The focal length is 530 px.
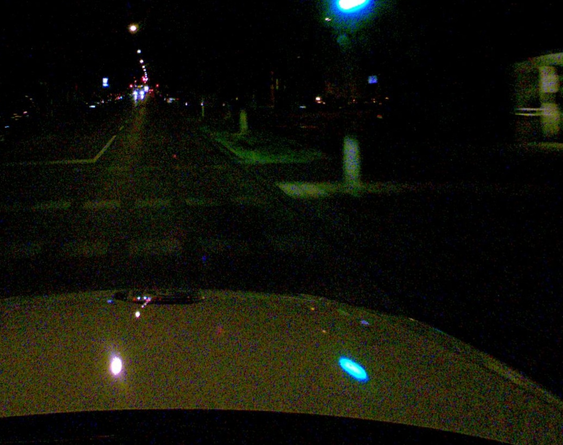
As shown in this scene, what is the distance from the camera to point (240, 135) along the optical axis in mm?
16568

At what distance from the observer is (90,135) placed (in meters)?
18.6

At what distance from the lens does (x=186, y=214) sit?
664 centimetres

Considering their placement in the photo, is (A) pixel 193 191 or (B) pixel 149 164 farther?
(B) pixel 149 164

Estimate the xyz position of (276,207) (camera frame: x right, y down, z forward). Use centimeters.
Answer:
(-7, -18, 720)

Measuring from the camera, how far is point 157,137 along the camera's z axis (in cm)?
1789

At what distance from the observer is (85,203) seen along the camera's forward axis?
7090mm

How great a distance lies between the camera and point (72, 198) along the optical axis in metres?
7.33

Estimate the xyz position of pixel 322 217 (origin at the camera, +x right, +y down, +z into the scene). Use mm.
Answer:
(467, -59, 6594)

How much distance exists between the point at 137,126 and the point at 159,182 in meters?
15.9

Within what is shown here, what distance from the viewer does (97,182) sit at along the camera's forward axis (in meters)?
8.81

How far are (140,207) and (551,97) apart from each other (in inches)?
497

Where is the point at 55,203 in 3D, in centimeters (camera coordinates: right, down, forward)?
(-308, -16, 701)

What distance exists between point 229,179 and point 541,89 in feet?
33.1

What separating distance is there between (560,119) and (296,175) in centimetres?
1033

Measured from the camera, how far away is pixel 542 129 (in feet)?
51.1

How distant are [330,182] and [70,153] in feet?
24.5

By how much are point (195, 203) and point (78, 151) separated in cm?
758

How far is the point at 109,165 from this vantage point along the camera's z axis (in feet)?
35.7
